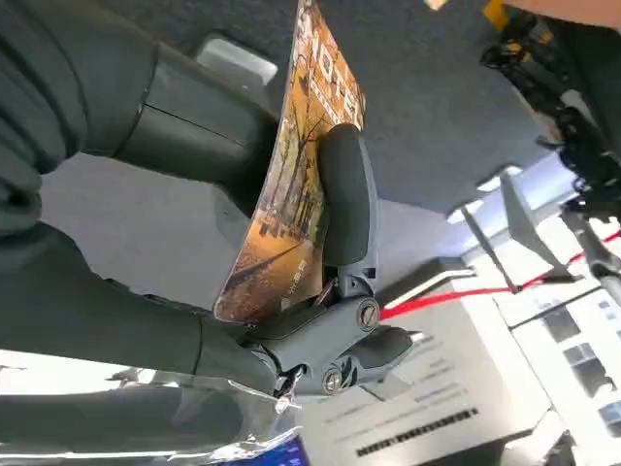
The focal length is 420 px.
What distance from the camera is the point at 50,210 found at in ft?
5.775

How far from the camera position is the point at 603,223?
5.253 ft

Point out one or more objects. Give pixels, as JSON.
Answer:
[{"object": "card", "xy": [291, 184]}]

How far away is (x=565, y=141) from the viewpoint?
1.739 m

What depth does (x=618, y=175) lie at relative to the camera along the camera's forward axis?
1.545m

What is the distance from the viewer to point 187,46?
1.317m

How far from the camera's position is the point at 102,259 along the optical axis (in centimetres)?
225.7
